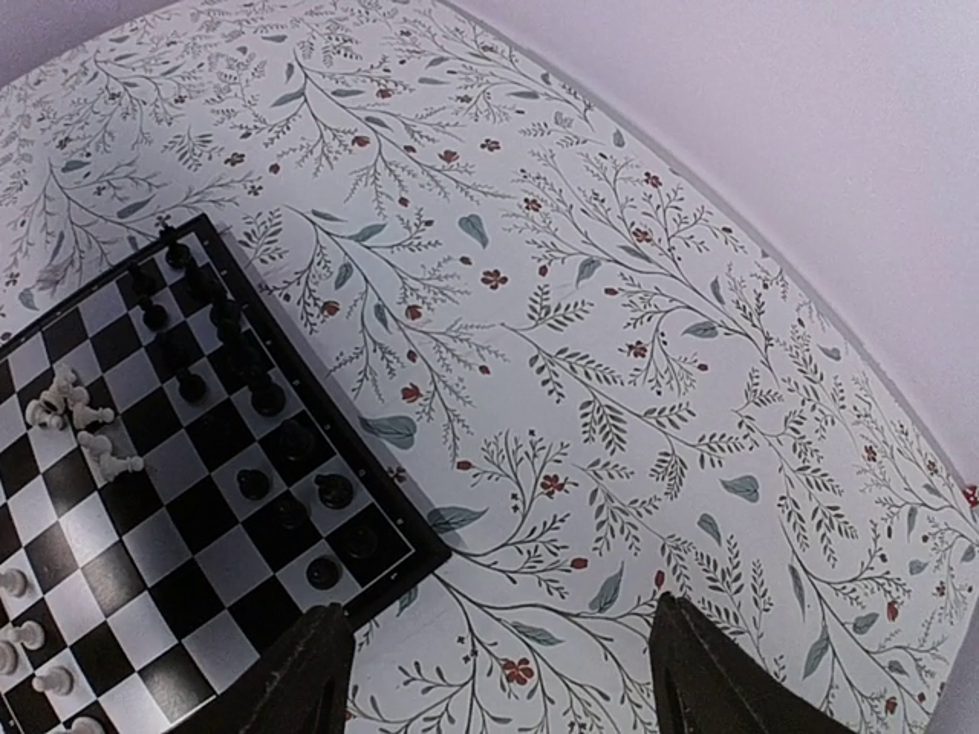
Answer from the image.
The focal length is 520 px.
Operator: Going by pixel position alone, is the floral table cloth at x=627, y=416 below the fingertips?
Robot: Nope.
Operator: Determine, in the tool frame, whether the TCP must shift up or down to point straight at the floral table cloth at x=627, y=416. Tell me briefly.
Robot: The gripper should go down.
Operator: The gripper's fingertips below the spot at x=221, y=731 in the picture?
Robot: Nope.
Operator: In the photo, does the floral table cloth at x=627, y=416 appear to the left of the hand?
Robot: nope
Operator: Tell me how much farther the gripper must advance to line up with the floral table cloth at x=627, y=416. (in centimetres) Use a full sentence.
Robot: In the pointing direction, the distance still to close between the jaws and the floral table cloth at x=627, y=416 is 20.9 centimetres.
